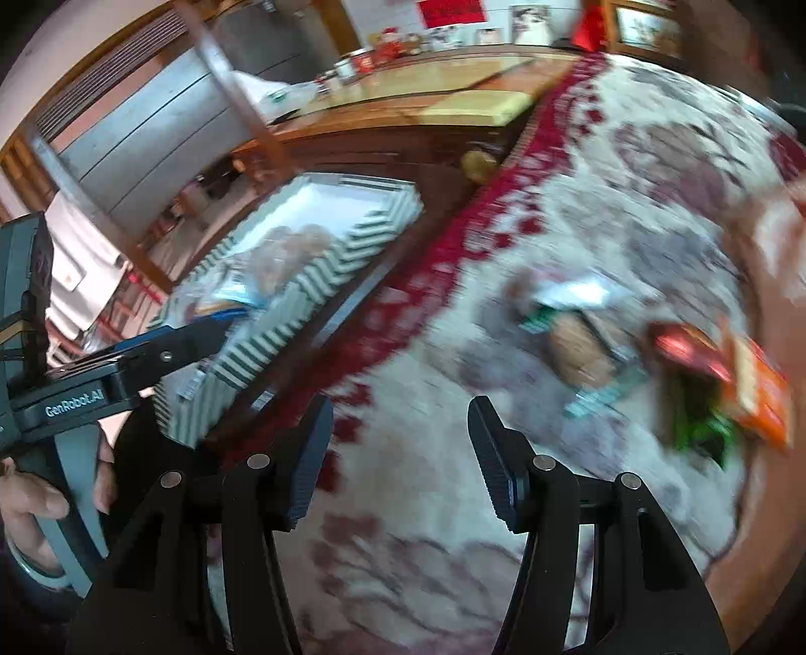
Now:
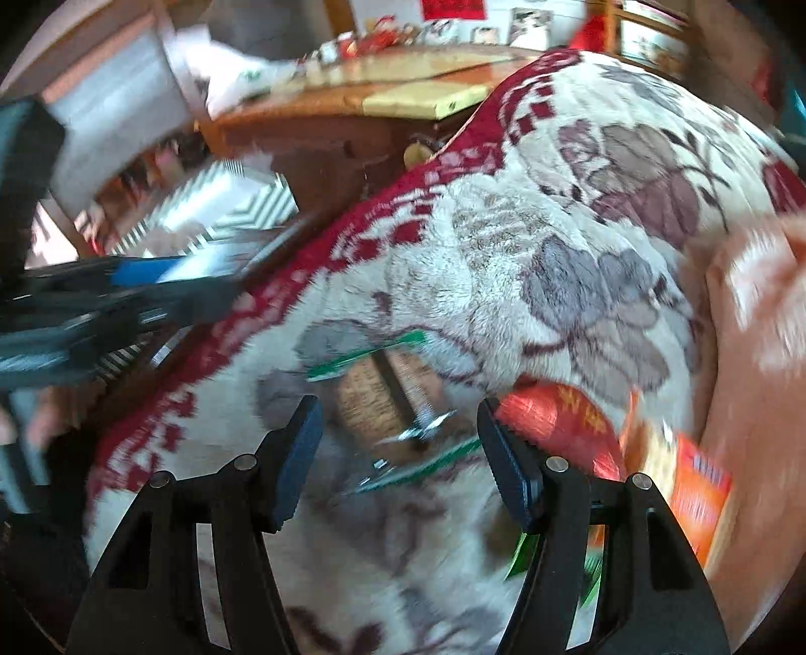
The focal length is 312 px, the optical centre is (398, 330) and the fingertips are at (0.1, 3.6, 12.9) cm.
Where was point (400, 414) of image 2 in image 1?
[600, 349]
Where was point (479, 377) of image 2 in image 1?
[623, 325]
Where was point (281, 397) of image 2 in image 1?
[485, 362]
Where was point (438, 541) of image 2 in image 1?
[634, 440]
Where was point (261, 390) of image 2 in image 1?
[464, 358]
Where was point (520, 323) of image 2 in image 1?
[636, 286]
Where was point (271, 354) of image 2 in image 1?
[453, 330]
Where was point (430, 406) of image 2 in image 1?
[616, 343]
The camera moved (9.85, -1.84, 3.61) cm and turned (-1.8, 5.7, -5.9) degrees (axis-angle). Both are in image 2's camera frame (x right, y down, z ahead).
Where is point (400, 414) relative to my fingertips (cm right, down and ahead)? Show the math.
Match in image 1: (600, 349)
Lens distortion: too large to triangulate
Depth by eye ≈ 12.8 cm
Right of the camera ≈ 0.1 cm
Down from the camera ≈ 3.6 cm
Offset = (right, down, depth) - fingertips = (0.1, 3.6, 12.8) - (0.1, 3.6, 12.9) = (0.0, 0.0, -0.1) cm
Would the fingertips close on that exact spot? yes
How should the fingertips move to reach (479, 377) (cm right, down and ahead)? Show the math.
Match in image 1: (623, 325)
Lens distortion: too large to triangulate
Depth by eye ≈ 15.9 cm
Right of the camera ≈ 4.3 cm
Down from the camera ≈ 2.5 cm
Offset = (right, down, depth) - fingertips = (4.3, 2.5, 15.9) - (0.1, 3.6, 12.9) = (4.2, -1.1, 3.0) cm
Would the fingertips close on that exact spot? no
